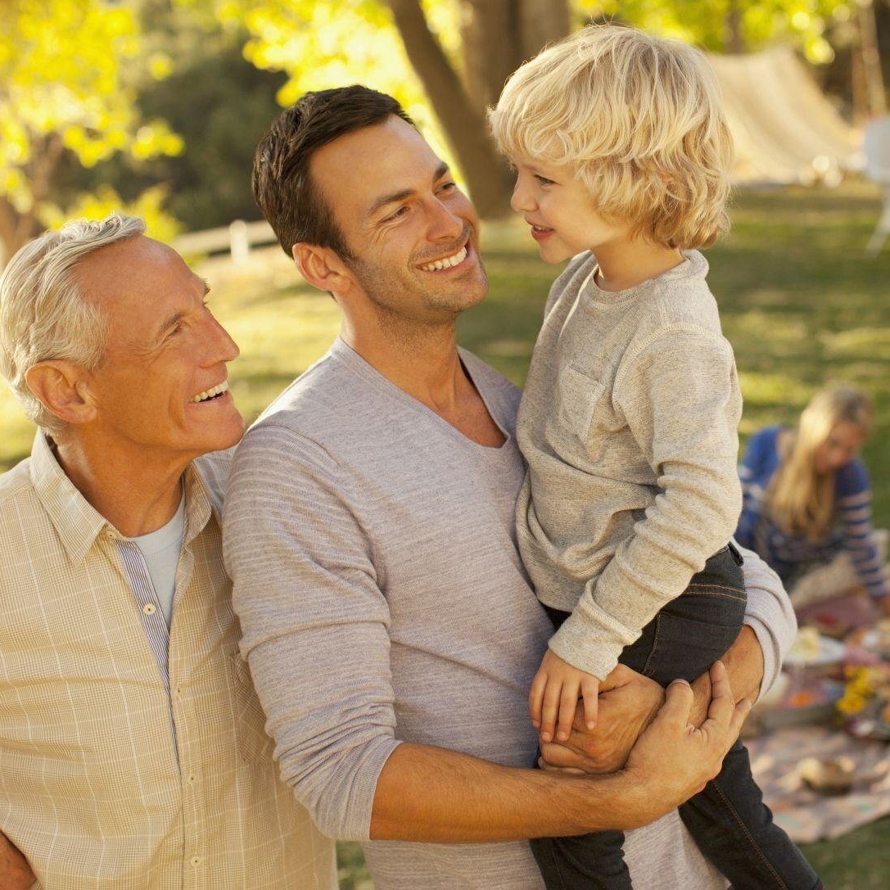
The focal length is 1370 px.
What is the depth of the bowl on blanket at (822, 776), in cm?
446.1
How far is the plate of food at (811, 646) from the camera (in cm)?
512.5
